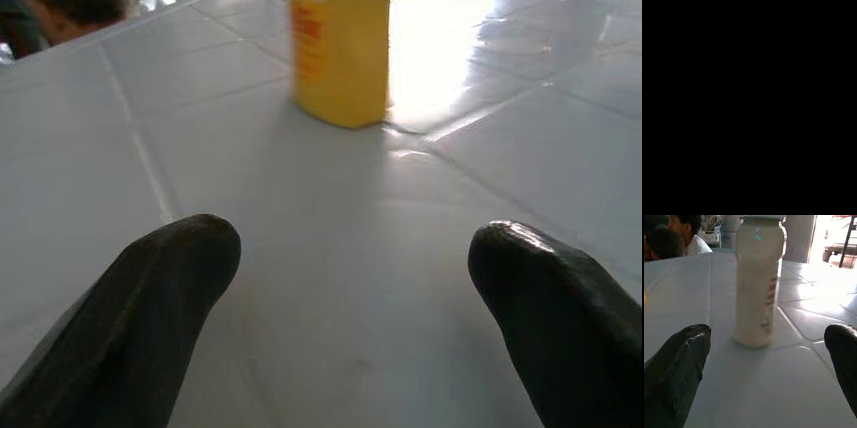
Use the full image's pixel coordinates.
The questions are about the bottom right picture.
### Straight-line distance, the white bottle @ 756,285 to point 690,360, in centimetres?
10.6 cm

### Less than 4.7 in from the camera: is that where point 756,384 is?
No

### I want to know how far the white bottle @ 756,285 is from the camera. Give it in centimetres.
16.3 cm

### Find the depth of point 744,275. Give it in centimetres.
16.4 cm

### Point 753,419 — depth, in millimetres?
125 mm

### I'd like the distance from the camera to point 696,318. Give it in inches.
9.9 in

